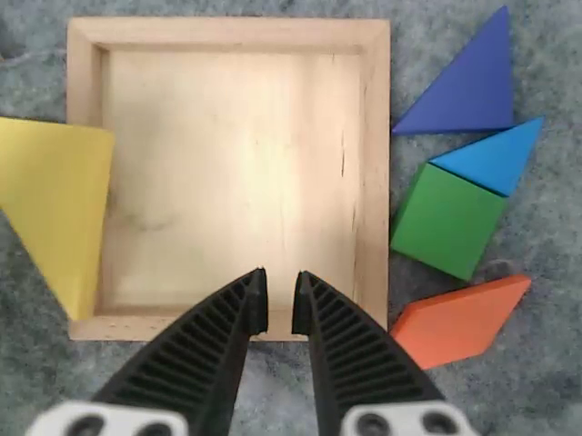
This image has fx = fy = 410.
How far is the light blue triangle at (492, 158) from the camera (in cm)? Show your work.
Physical span ~ 2.4 cm
Opposite edges: (485, 138), (507, 196)
Apparent span = sqrt((507 - 485)**2 + (196 - 138)**2) = 62 px
Distance = focal length * physical span / apparent span = 410 * 2.4 / 62 = 15.9 cm
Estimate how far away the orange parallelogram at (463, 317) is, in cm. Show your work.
Physical span ~ 2.6 cm
Opposite edges: (456, 290), (474, 355)
Apparent span = sqrt((474 - 456)**2 + (355 - 290)**2) = 67 px
Distance = focal length * physical span / apparent span = 410 * 2.6 / 67 = 15.9 cm
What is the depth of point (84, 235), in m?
0.143
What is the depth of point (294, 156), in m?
0.165
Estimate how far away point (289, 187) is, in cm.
16.5
